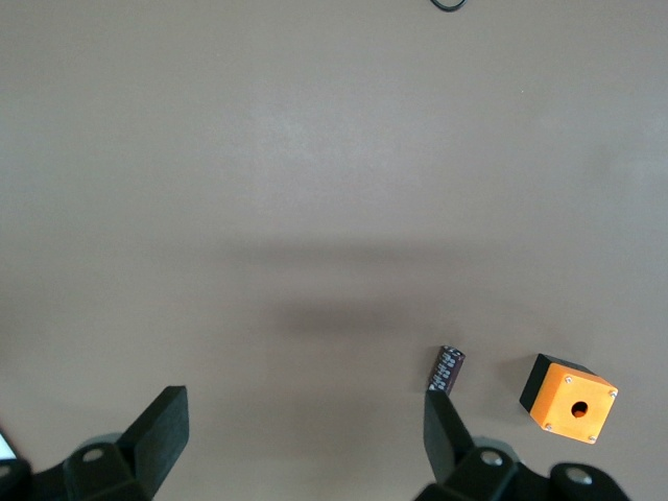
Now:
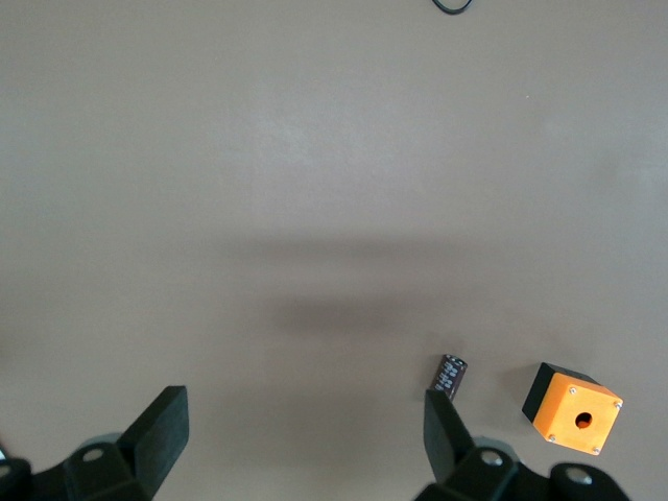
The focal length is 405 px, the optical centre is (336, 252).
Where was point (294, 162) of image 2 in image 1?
[294, 156]
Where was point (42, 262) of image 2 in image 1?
[46, 256]
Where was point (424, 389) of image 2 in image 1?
[423, 381]
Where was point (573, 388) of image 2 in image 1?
[569, 378]
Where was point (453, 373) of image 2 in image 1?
[451, 363]
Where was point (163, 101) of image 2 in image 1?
[165, 98]
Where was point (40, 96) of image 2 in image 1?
[45, 93]
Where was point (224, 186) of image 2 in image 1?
[226, 180]
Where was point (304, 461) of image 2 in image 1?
[304, 452]
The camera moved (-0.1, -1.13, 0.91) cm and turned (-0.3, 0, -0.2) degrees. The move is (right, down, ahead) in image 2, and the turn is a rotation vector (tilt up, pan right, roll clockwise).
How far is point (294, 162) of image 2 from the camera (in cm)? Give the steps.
Same point in image 1: (294, 156)
Lens distortion: small
With the camera's turn undone = (294, 156) rotated by (0.3, 0, 0.2) degrees = (294, 154)
Parallax in y = 154 − 162 = -8 px, too small to triangulate
Depth ≈ 48.8 cm
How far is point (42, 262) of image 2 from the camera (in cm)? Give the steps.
Same point in image 1: (46, 256)
Lens distortion: small
With the camera's turn undone = (46, 256) rotated by (0.3, 0, 0.2) degrees = (46, 253)
Parallax in y = 253 − 262 = -9 px, too small to triangulate
Depth ≈ 50.6 cm
